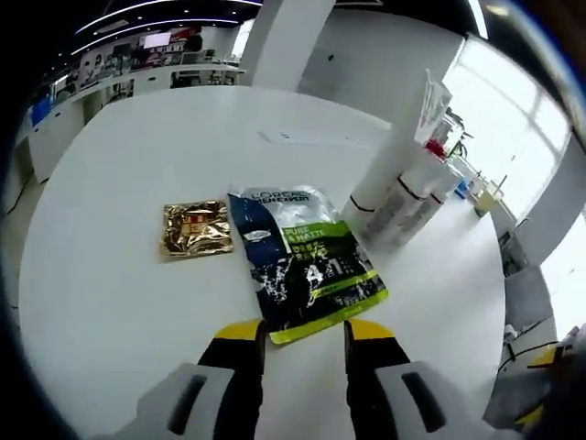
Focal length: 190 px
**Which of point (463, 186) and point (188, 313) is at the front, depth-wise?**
point (188, 313)

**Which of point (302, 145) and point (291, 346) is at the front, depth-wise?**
point (291, 346)

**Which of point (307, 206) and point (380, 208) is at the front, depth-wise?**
point (380, 208)

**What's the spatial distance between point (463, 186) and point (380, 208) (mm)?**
about 764 mm

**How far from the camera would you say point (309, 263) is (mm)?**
about 159 mm

